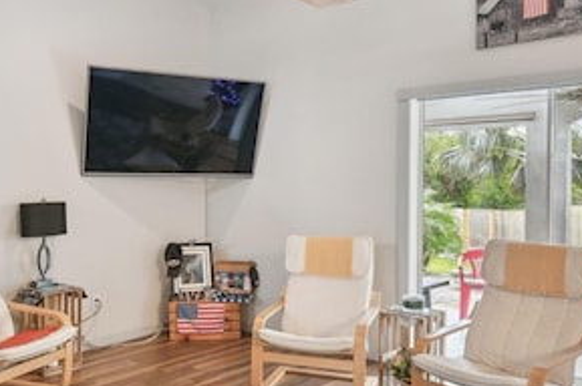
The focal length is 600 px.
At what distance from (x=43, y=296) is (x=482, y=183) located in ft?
11.1

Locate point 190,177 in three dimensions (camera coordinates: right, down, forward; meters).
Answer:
(-0.98, -0.15, 5.73)

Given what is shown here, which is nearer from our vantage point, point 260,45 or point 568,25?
point 568,25

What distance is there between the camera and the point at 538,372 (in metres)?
2.96

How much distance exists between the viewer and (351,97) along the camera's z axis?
4936 mm

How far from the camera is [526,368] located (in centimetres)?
326

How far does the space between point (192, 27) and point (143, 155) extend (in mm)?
1508

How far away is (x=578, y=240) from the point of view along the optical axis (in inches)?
170

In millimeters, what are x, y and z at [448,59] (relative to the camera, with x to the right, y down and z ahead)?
(1133, -979, 4428)

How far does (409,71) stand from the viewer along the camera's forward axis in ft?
15.1

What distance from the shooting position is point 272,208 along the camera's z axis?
5.45 meters

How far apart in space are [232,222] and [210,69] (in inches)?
60.8

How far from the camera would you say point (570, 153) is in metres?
4.31

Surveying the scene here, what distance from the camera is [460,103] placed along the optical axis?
4.74 m

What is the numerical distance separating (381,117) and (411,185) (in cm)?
59

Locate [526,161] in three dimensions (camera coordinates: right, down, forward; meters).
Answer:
(1.71, -0.23, 4.49)

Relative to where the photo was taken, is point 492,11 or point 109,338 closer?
point 492,11

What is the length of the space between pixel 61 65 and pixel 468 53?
10.2 ft

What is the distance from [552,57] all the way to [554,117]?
1.61 ft

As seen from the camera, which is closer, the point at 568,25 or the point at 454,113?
the point at 568,25

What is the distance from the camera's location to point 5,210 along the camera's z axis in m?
4.31
